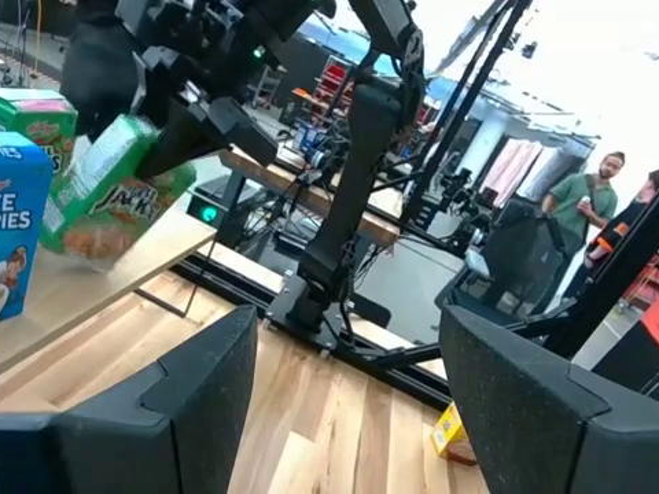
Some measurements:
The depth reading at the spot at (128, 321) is 59.6 centimeters.
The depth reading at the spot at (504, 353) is 8.0 centimeters.
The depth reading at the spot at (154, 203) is 39.5 centimeters.
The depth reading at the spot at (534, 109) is 472.8 centimeters.
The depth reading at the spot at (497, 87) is 480.0 centimeters.
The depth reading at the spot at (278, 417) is 56.5 centimeters.
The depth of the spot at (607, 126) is 453.3 centimeters.
